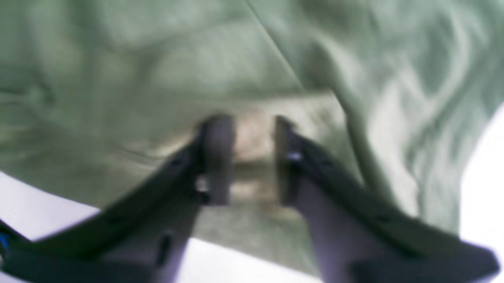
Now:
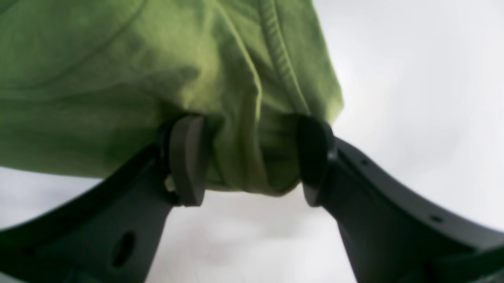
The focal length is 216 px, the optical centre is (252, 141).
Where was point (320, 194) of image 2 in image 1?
on the gripper
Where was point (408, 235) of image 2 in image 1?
on the gripper
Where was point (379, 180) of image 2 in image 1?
on the gripper
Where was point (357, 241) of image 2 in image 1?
on the gripper
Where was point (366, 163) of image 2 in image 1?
on the gripper
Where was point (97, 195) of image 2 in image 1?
on the gripper
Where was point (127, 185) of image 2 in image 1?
on the gripper
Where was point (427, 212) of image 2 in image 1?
on the gripper
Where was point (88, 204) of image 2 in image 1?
on the gripper
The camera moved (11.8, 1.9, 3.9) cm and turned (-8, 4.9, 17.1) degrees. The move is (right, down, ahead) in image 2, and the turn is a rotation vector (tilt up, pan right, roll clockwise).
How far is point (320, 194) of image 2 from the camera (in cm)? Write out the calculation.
Match in image 1: it moves with the camera, so can't triangulate
Estimated depth ≈ 8.4 cm
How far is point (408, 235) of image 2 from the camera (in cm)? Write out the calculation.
Match in image 1: it moves with the camera, so can't triangulate
Estimated depth ≈ 5.3 cm
